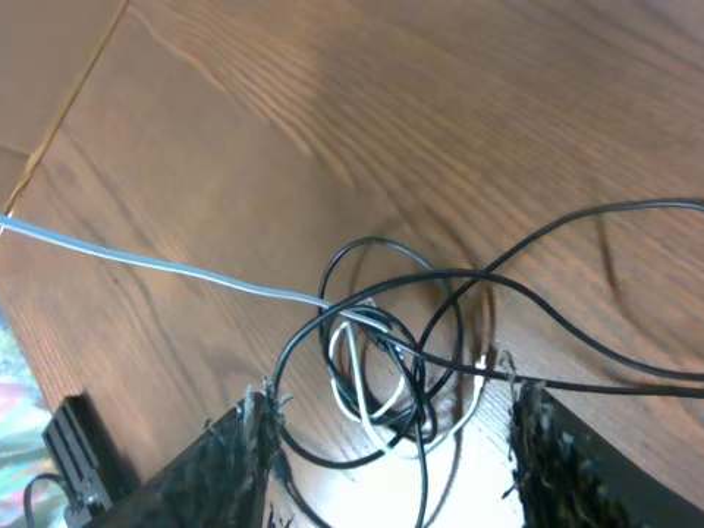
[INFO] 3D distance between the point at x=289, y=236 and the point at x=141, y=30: 424 mm.
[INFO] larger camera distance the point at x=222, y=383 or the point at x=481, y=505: The point at x=222, y=383.
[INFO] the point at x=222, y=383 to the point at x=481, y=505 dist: 266 mm.
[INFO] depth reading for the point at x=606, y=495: 59 mm.
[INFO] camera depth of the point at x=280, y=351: 439 mm.
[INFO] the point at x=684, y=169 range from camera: 291 mm.
